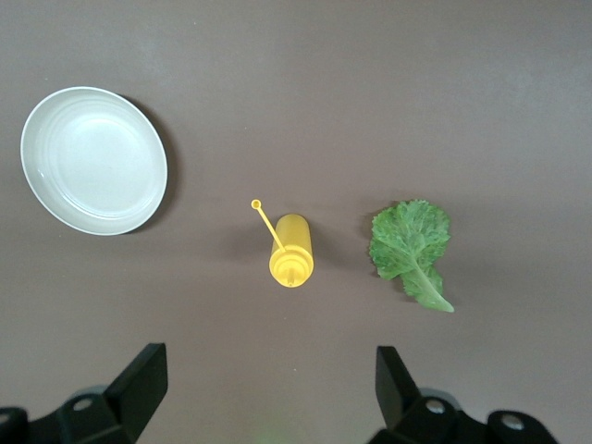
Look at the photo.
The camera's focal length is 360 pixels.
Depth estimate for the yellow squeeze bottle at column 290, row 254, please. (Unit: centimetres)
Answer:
Approximately 37.6 cm.
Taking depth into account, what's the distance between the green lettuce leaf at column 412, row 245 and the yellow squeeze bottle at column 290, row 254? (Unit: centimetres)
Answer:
Looks like 20.8 cm.
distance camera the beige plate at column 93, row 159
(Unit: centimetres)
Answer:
Around 49.3 cm.
